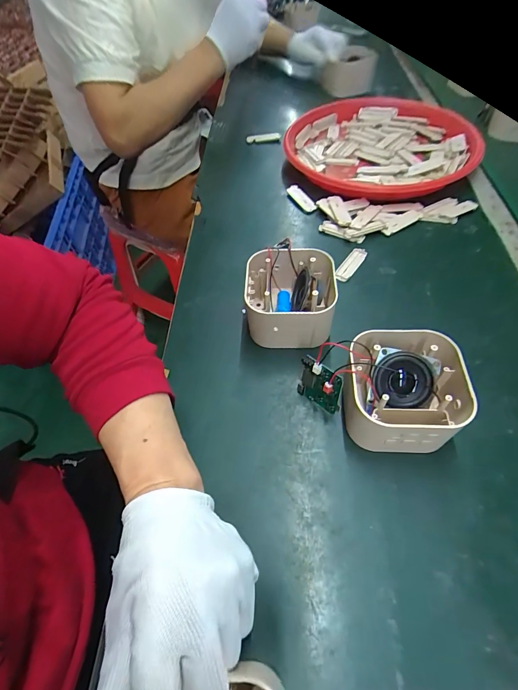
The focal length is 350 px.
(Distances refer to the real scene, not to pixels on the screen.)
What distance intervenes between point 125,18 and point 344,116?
0.403 metres

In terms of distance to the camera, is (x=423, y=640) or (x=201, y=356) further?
(x=201, y=356)

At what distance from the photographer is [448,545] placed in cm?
25.5

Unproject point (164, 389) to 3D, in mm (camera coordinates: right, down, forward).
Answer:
(-81, 38, 299)

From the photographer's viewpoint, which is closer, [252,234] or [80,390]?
[80,390]

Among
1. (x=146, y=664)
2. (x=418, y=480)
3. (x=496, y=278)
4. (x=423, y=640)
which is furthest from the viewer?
(x=496, y=278)

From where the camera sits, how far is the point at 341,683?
0.217 m

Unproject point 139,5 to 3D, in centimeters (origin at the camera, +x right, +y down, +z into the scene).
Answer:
(-23.1, -65.5, 67.3)

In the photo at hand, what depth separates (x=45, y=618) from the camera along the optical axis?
28.9cm

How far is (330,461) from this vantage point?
0.294 meters

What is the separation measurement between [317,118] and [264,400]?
547 mm

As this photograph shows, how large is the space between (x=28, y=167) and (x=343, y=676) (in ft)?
5.053

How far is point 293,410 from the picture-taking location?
323 millimetres

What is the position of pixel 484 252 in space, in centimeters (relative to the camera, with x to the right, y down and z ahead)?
(27.1, -11.1, 42.1)

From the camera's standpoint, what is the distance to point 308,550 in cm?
25.9

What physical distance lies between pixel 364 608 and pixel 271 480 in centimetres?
10.4

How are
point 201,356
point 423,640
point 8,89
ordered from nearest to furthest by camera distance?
point 423,640 < point 201,356 < point 8,89

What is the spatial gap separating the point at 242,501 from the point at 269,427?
0.216ft

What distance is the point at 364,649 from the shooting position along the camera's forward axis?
0.224 metres

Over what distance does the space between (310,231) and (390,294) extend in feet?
0.467

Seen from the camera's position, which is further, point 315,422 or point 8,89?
point 8,89

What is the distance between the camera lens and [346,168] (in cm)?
55.0

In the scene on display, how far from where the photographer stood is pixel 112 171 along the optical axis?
0.821m
